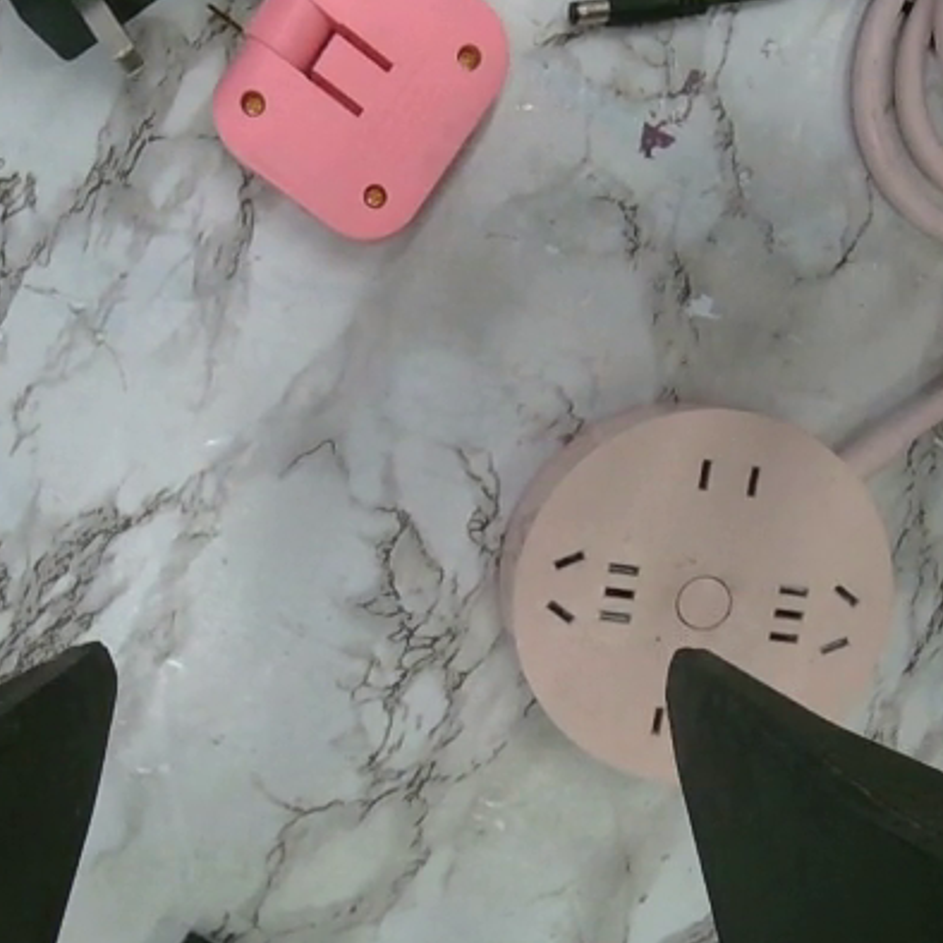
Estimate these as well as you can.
Give the horizontal offset in the image from the fingertips to the pink square adapter at (357, 87).
left 0.4 in
Can you tell me the distance from the gripper's fingers to the round pink socket at (702, 592)?
around 4.8 in
how much left or right till im lined up with the barrel connector at (640, 3)
right 2.4 in
Approach-axis distance from fingertips to the pink square adapter at (357, 87), please.
around 5.9 in
